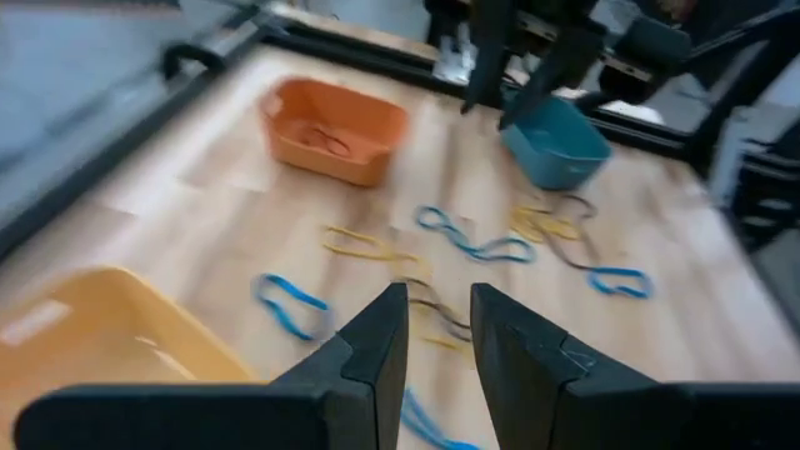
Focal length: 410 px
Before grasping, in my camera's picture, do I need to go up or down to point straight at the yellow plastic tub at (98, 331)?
down

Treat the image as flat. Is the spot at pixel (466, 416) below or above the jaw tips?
below

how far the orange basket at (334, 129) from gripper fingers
17.0 inches

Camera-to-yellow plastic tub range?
10.8 inches

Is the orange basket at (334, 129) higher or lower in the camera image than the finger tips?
higher

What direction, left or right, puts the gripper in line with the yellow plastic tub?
left

